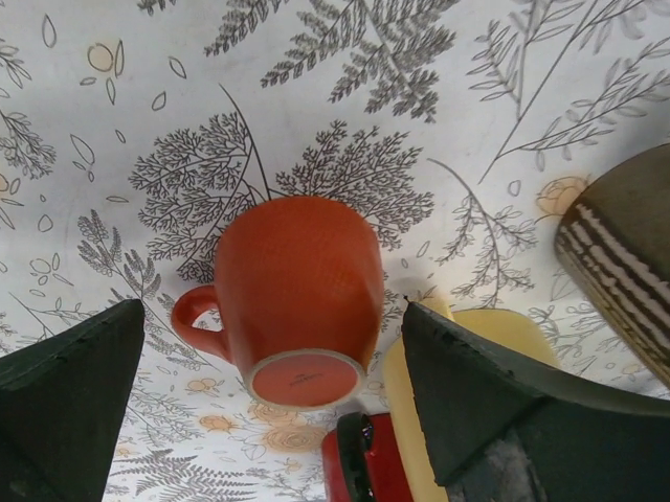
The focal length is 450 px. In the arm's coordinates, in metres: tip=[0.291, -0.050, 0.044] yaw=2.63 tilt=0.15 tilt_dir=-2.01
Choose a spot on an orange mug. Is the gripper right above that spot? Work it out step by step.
Orange mug: pixel (295, 292)
Spot straight below the gripper: (270, 312)
Offset right in the picture ~ 0.008 m
Offset up in the picture ~ 0.014 m
Picture right, in the arm's axes = (cos(yaw), sin(yaw)) = (cos(2.63), sin(2.63)) = (-0.872, 0.490)
Picture up, in the arm's axes = (-sin(yaw), cos(yaw)) = (-0.490, -0.872)
Move = offset right * picture right + offset up * picture up = 0.008 * (-0.872, 0.490) + 0.014 * (-0.490, -0.872) = (-0.014, -0.008) m
Target = tip + move = (0.291, -0.050) + (-0.014, -0.008) = (0.277, -0.058) m
Length of the move = sqrt((-0.014)**2 + (-0.008)**2) = 0.016 m
Lined up (within 0.02 m)? 0.016 < 0.02, so yes
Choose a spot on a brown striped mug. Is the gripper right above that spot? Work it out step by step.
Brown striped mug: pixel (637, 235)
Spot straight below the gripper: (270, 312)
Offset right in the picture ~ 0.114 m
Offset up in the picture ~ 0.026 m
Picture right, in the arm's axes = (cos(yaw), sin(yaw)) = (cos(2.63), sin(2.63)) = (-0.872, 0.490)
Picture up, in the arm's axes = (-sin(yaw), cos(yaw)) = (-0.490, -0.872)
Move = offset right * picture right + offset up * picture up = 0.114 * (-0.872, 0.490) + 0.026 * (-0.490, -0.872) = (-0.112, 0.033) m
Target = tip + move = (0.291, -0.050) + (-0.112, 0.033) = (0.179, -0.017) m
Length of the move = sqrt((-0.112)**2 + 0.033**2) = 0.117 m
Lined up (within 0.02 m)? 0.117 >= 0.02, so no
